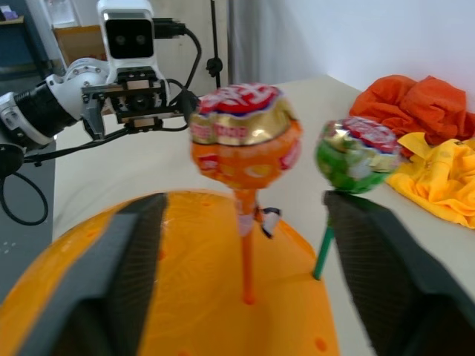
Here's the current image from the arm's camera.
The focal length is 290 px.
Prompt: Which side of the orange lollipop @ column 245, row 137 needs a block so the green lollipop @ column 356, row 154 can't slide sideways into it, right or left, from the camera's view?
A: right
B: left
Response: A

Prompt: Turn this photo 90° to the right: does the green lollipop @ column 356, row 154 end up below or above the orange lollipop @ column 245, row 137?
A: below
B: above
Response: A

